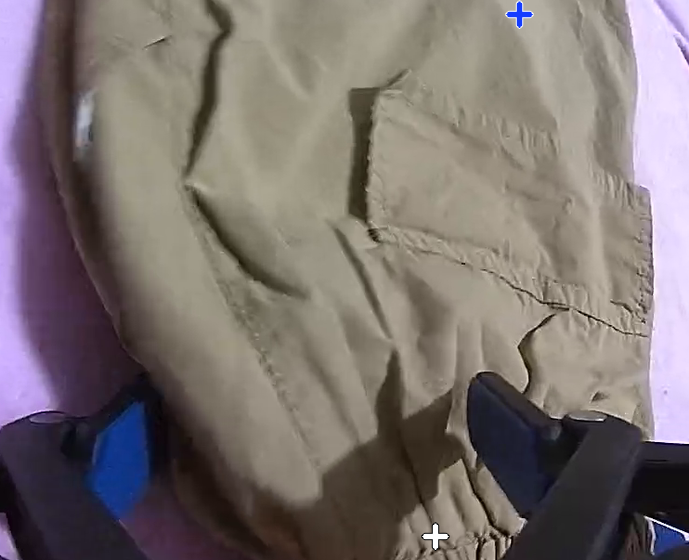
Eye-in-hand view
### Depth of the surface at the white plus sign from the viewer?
About 15.3 cm

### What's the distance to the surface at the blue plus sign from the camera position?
About 25.2 cm

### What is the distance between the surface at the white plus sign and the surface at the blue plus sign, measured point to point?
About 19.7 cm

